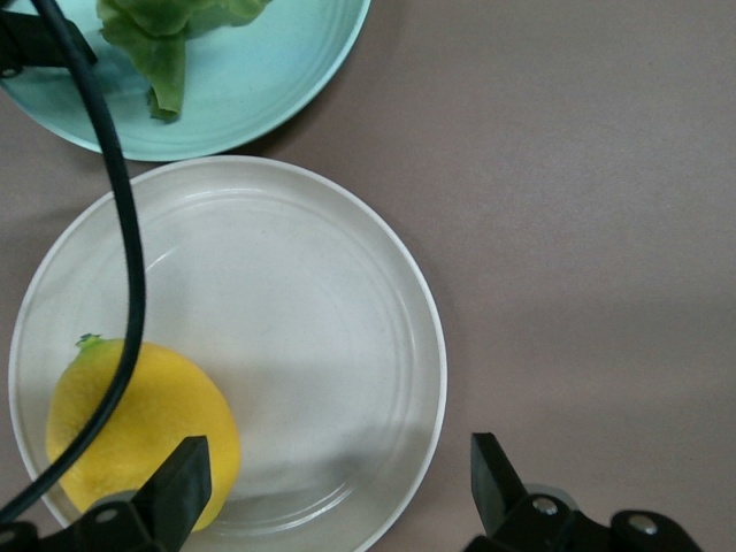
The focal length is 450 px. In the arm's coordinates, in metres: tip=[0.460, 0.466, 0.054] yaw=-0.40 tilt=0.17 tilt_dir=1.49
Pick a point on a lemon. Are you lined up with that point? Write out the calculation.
Lemon: at (139, 427)
Spot straight below the gripper: (352, 409)
Gap right in the image ~ -0.073 m
Gap up in the image ~ 0.007 m (measured parallel to the ground, though from here the point appears below the landing spot)
Image right, in the arm's axes = (cos(yaw), sin(yaw)) = (cos(-0.40), sin(-0.40)) = (0.921, -0.389)
Image up, in the arm's axes = (-sin(yaw), cos(yaw)) = (0.389, 0.921)
Move = gap right * image right + gap up * image up = -0.073 * (0.921, -0.389) + 0.007 * (0.389, 0.921) = (-0.065, 0.035) m
New position = tip + move = (0.460, 0.466) + (-0.065, 0.035) = (0.395, 0.501) m
Length of the move = sqrt((-0.065)**2 + 0.035**2) = 0.074 m
Lined up (within 0.02 m)? 0.074 >= 0.02, so no
